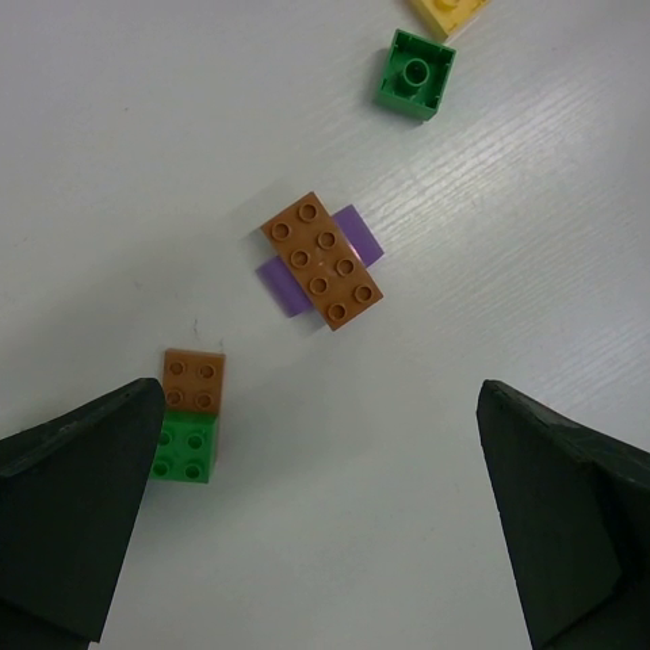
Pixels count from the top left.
1. Reading the scene left to right like a line of text, which comes first, the brown lego at 302,233 or the small green lego at 410,88?
the brown lego
2. From the camera's spot, on which side of the brown lego at 302,233 should I tell someone to look for the small green lego at 410,88, right or left?
right
